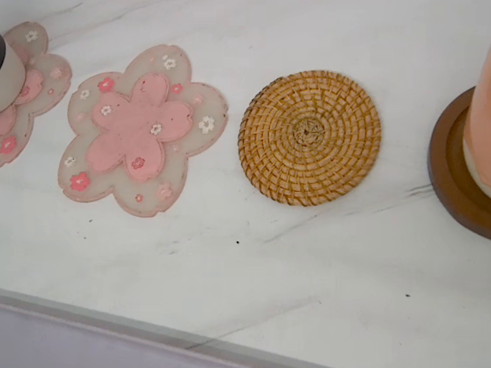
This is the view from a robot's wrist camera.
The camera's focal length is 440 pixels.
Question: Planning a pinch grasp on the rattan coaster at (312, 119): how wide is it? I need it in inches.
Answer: 4.2 in.

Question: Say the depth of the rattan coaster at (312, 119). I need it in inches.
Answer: 13.2 in.

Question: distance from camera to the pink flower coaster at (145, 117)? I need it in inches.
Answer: 14.9 in.

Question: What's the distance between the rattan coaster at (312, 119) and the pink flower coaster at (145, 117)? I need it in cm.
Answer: 14.4 cm.

